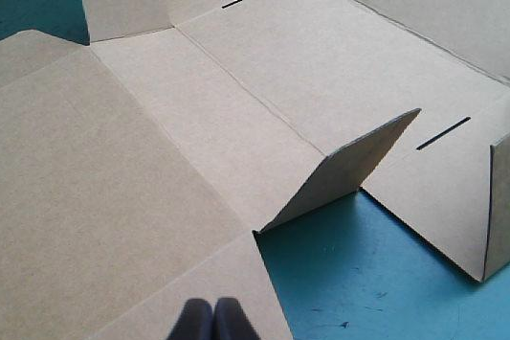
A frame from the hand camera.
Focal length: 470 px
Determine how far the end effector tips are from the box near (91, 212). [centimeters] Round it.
25
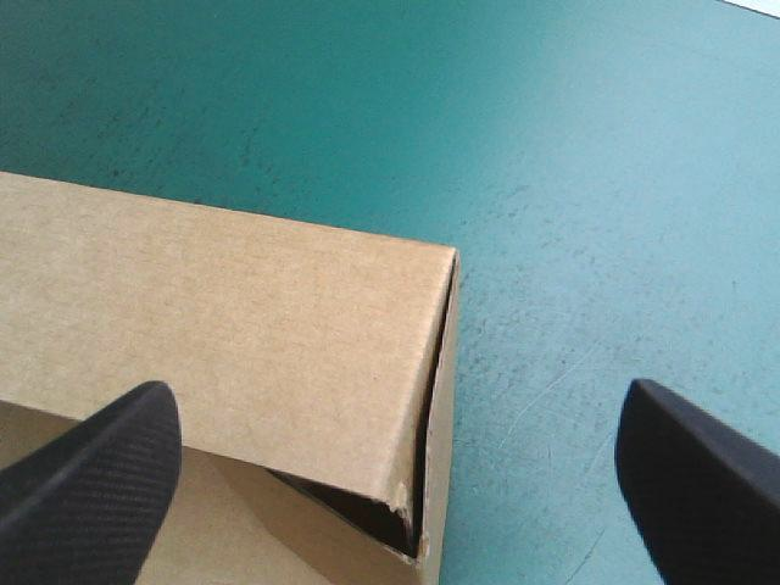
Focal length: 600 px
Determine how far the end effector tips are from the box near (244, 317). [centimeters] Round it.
8
